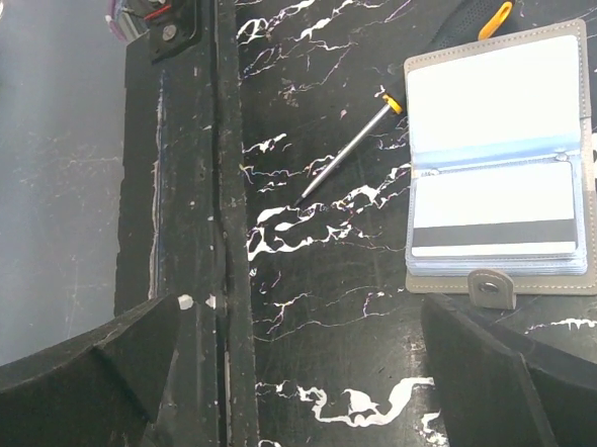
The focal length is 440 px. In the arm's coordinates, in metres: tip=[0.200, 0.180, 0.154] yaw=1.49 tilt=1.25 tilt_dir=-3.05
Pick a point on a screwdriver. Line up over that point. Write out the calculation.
Screwdriver: at (466, 30)
Going straight down, the gripper lands at: (409, 345)
Error right in the picture ≈ 0.063 m
Error up in the picture ≈ 0.190 m
Picture right, in the arm's axes = (cos(yaw), sin(yaw)) = (cos(1.49), sin(1.49)) = (0.081, 0.997)
Picture up, in the arm's axes = (-sin(yaw), cos(yaw)) = (-0.997, 0.081)
Move = error right × picture right + error up × picture up = 0.063 × (0.081, 0.997) + 0.190 × (-0.997, 0.081) = (-0.184, 0.078) m
Goal = tip + move = (0.200, 0.180) + (-0.184, 0.078) = (0.016, 0.258) m
Distance to move = √((-0.184)² + 0.078²) = 0.200 m
Already lined up (within 0.02 m)? 0.200 ≥ 0.02, so no
